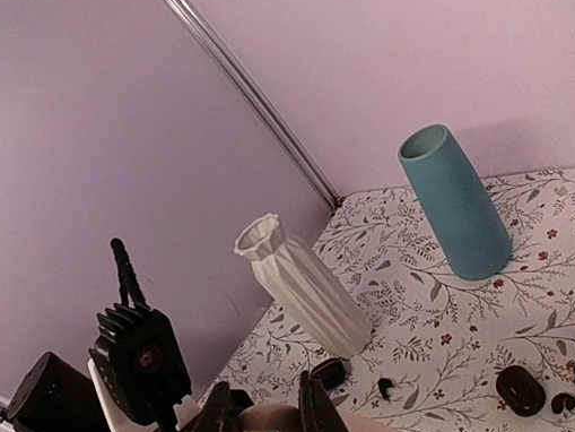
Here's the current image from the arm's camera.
If the arm picks up objects in order from the left of the image to the right, which does it grab first, the white ribbed vase at (288, 269) or the teal vase at (463, 218)? the white ribbed vase
To approach the teal vase at (463, 218) from the side away from the white ribbed vase at (288, 269), do I come in from the left or right, in the camera view? right
